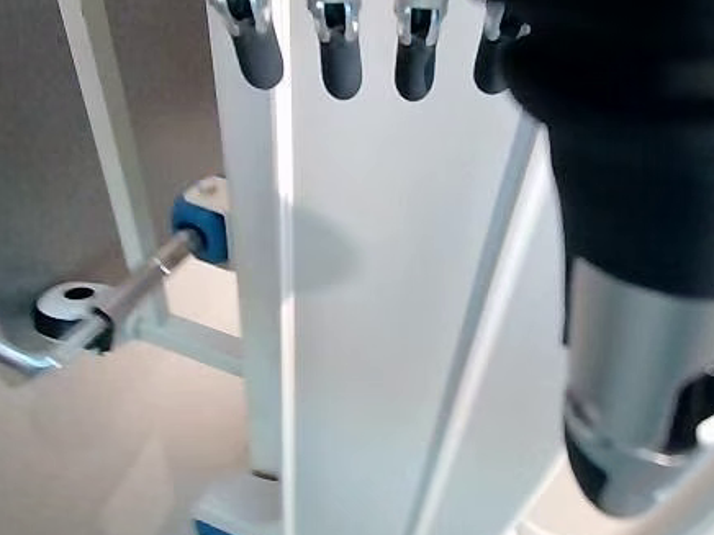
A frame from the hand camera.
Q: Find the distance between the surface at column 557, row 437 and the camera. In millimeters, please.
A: 277 mm
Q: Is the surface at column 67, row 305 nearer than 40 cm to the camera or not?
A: no
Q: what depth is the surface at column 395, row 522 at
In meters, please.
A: 0.391 m
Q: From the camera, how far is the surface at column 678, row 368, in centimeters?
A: 6.6 cm
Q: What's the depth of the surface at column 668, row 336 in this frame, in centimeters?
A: 6.4 cm
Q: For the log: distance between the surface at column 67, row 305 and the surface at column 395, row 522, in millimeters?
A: 477 mm
